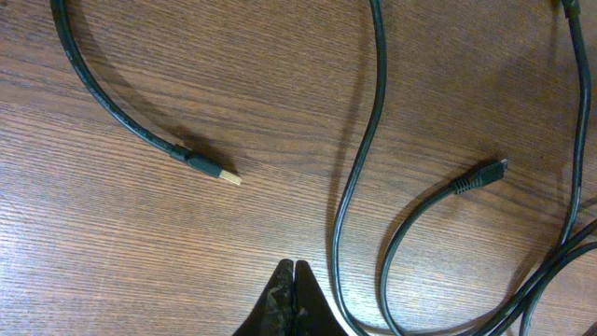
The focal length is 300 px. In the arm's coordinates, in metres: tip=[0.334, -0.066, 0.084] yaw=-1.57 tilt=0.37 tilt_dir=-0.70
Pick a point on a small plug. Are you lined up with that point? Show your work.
Small plug: pixel (488, 172)
Going straight down, the gripper lands at: (260, 195)
Gap right in the image ≈ 0.163 m
Gap up in the image ≈ 0.011 m
Image right, in the arm's axes = (cos(yaw), sin(yaw)) = (cos(-1.57), sin(-1.57)) = (0.001, -1.000)
Image up, in the arm's axes = (-sin(yaw), cos(yaw)) = (1.000, 0.001)
Move = gap right × image right + gap up × image up = 0.163 × (0.001, -1.000) + 0.011 × (1.000, 0.001) = (0.011, -0.163) m
Target = tip + move = (0.334, -0.066) + (0.011, -0.163) = (0.345, -0.229) m
Distance to move = √(0.011² + (-0.163)²) = 0.163 m
Lined up (within 0.02 m)? 0.163 ≥ 0.02, so no
